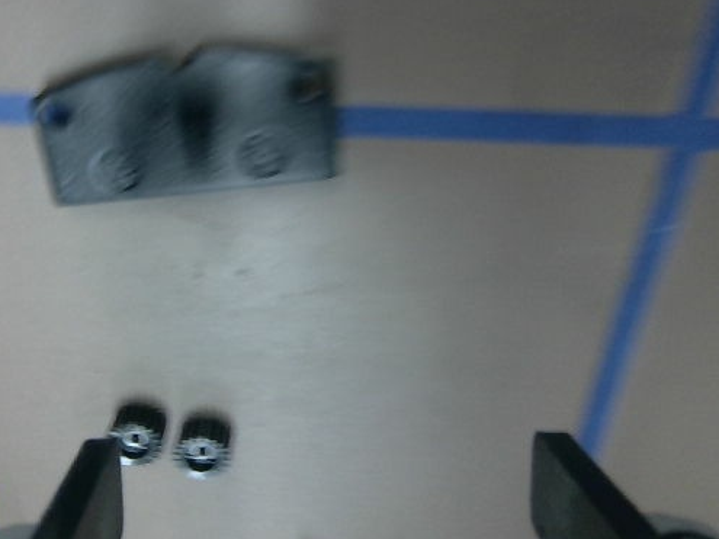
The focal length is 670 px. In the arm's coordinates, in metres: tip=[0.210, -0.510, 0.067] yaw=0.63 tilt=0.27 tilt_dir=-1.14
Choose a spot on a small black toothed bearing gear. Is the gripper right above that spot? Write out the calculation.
Small black toothed bearing gear: pixel (138, 429)
Spot straight below the gripper: (318, 290)
Offset right in the picture ≈ -0.067 m
Offset up in the picture ≈ -0.055 m
Picture right, in the arm's axes = (cos(yaw), sin(yaw)) = (cos(0.63), sin(0.63)) = (0.808, 0.589)
Picture up, in the arm's axes = (-sin(yaw), cos(yaw)) = (-0.589, 0.808)
Move = offset right × picture right + offset up × picture up = -0.067 × (0.808, 0.589) + (-0.055) × (-0.589, 0.808) = (-0.022, -0.084) m
New position = tip + move = (0.210, -0.510) + (-0.022, -0.084) = (0.188, -0.594) m
Length of the move = √((-0.022)² + (-0.084)²) = 0.087 m
Lined up (within 0.02 m)? 0.087 ≥ 0.02, so no
